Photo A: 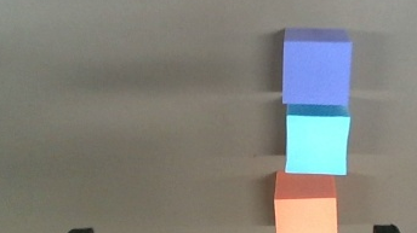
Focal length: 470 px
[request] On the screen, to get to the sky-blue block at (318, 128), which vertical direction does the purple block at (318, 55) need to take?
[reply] Down
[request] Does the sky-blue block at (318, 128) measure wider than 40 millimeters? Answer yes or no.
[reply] Yes
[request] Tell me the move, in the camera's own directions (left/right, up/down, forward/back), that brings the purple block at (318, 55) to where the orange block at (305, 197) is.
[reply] 7 millimeters left, 142 millimeters down and 53 millimeters forward
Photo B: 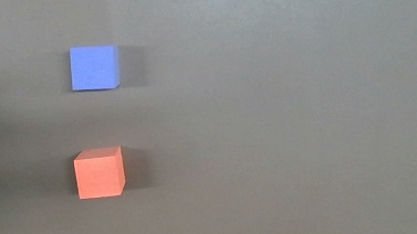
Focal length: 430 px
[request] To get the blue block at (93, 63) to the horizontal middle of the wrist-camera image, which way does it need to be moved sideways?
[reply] Right
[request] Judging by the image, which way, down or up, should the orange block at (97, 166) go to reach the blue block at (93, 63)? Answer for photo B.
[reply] Up
